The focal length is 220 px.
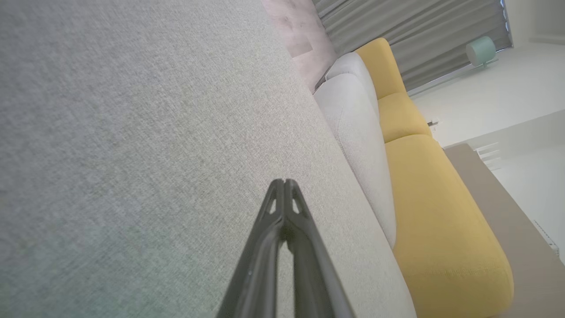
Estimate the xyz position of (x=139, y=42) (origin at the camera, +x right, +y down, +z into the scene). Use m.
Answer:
(-0.094, -0.083, 0.137)

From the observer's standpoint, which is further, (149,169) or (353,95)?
(353,95)

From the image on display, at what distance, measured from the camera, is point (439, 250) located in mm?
761

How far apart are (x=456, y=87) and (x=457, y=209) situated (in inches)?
95.46

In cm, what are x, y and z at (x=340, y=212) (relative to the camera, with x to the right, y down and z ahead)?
(8.2, 6.2, 30.2)

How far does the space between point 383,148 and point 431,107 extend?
5.645 feet

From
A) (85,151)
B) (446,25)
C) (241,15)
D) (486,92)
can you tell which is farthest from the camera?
(446,25)

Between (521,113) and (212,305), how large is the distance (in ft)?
7.98

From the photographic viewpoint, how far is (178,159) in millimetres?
137

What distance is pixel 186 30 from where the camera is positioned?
175 mm

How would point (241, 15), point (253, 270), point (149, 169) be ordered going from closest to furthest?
1. point (253, 270)
2. point (149, 169)
3. point (241, 15)

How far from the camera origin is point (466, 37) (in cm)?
270.7

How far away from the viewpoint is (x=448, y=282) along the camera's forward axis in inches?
27.78

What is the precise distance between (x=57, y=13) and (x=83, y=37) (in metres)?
0.02

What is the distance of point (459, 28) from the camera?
2.69 m

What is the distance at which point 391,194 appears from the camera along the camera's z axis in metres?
0.93

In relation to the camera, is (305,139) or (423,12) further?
(423,12)

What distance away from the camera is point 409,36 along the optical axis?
114.67 inches

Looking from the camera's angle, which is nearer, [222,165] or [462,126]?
[222,165]

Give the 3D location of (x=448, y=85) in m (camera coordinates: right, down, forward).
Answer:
(2.106, -1.049, 2.656)

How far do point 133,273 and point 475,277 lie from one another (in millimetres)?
952

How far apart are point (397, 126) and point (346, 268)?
1.73 m

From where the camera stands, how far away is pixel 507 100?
5.880 feet
